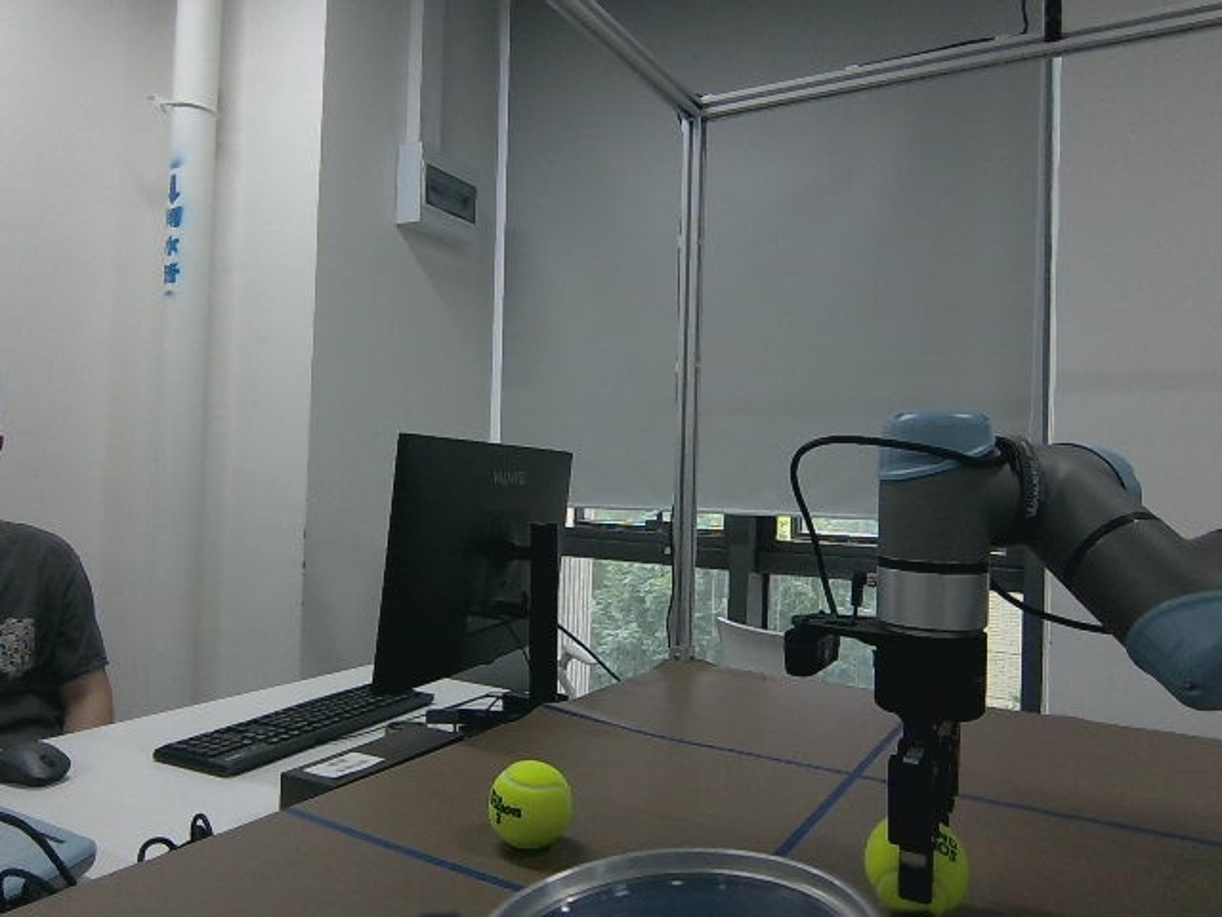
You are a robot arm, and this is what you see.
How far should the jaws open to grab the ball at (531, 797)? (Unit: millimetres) Somewhere near 66 mm.
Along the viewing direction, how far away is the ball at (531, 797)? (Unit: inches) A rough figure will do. Somewhere near 28 in.
